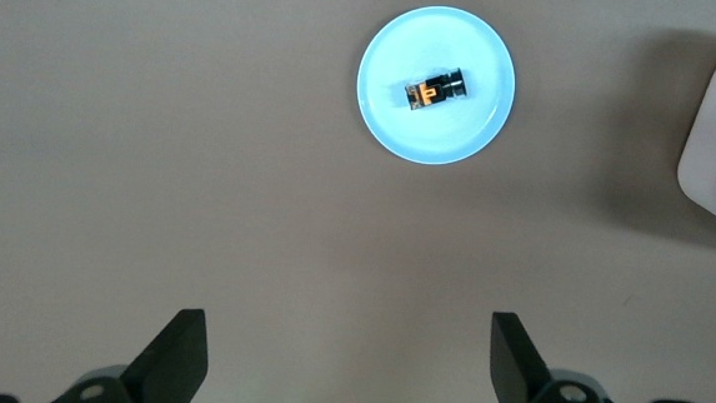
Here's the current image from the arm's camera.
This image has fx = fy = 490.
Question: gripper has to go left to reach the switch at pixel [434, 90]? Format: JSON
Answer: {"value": false}

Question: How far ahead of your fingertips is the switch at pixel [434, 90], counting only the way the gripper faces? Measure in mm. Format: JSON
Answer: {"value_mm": 398}

